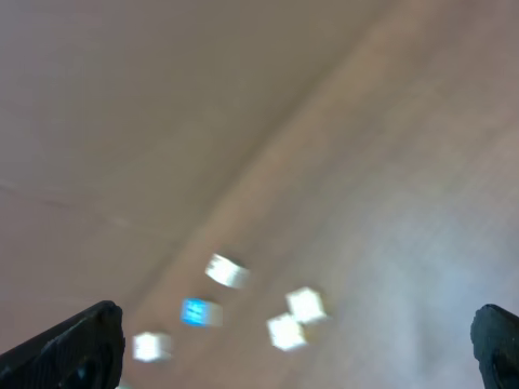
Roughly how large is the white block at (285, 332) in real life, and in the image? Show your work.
Real span ~ 3.9 cm
Edge pixels: (280, 316), (292, 349)
Span in the image = sqrt((292 - 280)**2 + (349 - 316)**2) = 35 px
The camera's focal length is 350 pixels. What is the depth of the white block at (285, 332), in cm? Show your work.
Depth = focal length * real span / span in the image = 350 * 3.9 / 35 = 39.0 cm
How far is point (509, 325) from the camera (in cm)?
7.9
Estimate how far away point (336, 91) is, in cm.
51.9
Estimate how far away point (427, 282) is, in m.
0.38
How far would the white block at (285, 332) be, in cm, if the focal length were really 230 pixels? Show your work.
Depth = focal length * real span / span in the image = 230 * 3.9 / 35 = 25.6 cm
